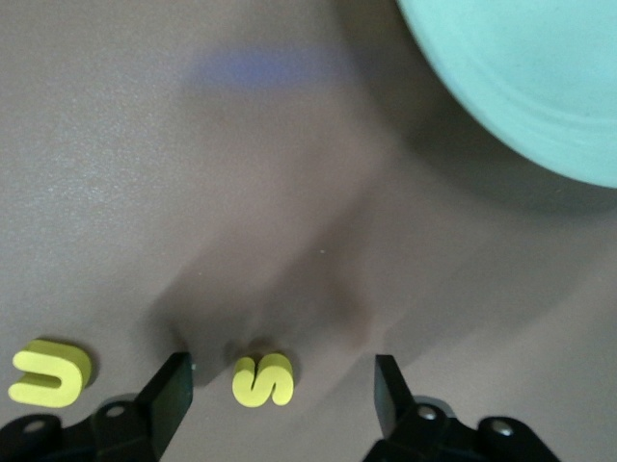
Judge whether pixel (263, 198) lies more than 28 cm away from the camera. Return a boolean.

False

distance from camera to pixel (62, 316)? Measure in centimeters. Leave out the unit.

13.9

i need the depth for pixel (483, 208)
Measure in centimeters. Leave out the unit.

14.1

